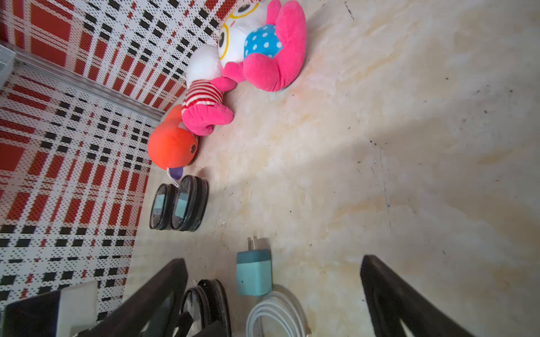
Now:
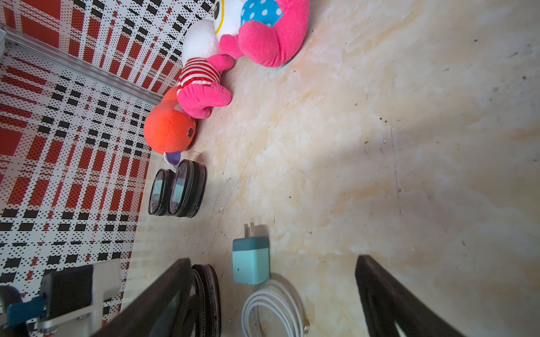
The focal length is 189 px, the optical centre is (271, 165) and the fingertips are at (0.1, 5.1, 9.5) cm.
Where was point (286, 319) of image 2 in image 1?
[289, 328]
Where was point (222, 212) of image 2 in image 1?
[224, 226]
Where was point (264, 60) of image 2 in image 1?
[266, 86]
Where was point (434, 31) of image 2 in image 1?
[413, 68]
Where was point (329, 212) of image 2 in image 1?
[327, 225]
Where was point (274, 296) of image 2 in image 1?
[277, 306]
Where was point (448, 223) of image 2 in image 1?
[430, 235]
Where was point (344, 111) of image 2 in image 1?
[339, 133]
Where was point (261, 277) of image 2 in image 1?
[264, 288]
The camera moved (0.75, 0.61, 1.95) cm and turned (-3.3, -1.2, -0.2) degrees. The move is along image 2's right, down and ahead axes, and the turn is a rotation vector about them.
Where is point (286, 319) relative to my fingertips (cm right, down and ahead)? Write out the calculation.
Same point in image 1: (289, 328)
Lens distortion: small
With the camera's turn undone = (289, 328) rotated by (3.3, 1.2, 0.2) degrees = (292, 310)
Parallax in y = 310 − 319 = -9 px, too small to triangulate
Estimated depth ≈ 17.3 cm
Right of the camera ≈ 1.4 cm
Down from the camera ≈ 13.2 cm
Offset = (right, down, depth) − fingertips = (1.4, 13.2, 17.3) − (0.1, 5.1, 9.5) = (1.3, 8.1, 7.8) cm
Between the fingers? no
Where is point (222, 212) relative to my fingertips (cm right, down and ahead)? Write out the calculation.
Same point in image 1: (224, 226)
Lens distortion: small
With the camera's turn undone = (224, 226) rotated by (3.3, 1.2, 0.2) degrees = (229, 214)
Parallax in x = 229 − 222 = 7 px, too small to triangulate
Estimated depth ≈ 31.2 cm
Right of the camera ≈ -8.2 cm
Down from the camera ≈ 7.2 cm
Offset = (right, down, depth) − fingertips = (-8.2, 7.2, 31.2) − (0.1, 5.1, 9.5) = (-8.3, 2.1, 21.7) cm
Between the fingers? no
